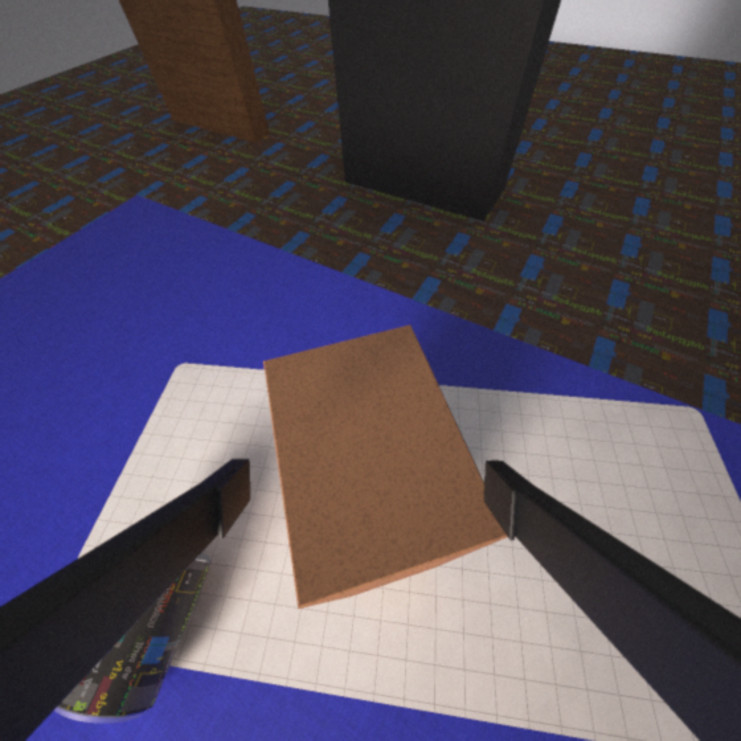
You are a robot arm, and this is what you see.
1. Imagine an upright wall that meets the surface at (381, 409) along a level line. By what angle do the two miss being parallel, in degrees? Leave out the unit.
90
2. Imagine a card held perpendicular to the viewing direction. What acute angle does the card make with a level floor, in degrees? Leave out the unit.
33
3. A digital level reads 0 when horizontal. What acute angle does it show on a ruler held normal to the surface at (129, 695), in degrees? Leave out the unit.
36
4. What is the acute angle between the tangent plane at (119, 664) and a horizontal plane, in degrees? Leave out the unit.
30
